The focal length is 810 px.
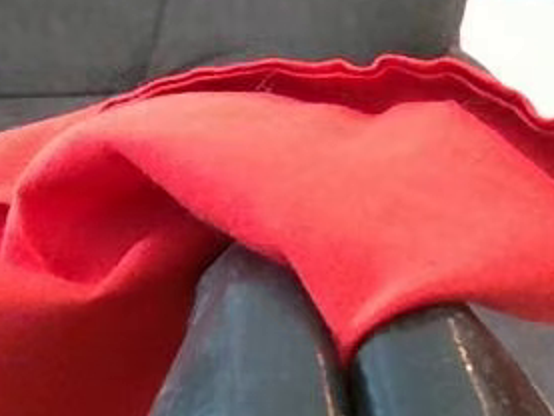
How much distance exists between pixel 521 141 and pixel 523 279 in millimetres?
20

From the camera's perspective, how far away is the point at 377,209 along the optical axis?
0.236 feet

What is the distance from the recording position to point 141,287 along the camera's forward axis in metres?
0.09

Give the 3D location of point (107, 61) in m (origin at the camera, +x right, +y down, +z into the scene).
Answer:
(-0.173, -0.147, 0.821)

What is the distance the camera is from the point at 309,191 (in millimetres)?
74

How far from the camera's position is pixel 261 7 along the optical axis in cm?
80.8

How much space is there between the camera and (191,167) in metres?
0.08

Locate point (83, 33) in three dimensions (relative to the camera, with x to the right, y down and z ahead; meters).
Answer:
(-0.197, -0.175, 0.819)

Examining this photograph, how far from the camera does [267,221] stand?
0.07 metres

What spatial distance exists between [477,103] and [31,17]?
0.80 m

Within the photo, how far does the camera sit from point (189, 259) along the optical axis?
8.7 centimetres

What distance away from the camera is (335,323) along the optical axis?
0.208 feet

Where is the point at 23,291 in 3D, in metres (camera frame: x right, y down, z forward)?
(-0.028, 0.009, 0.085)

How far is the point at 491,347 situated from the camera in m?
0.06
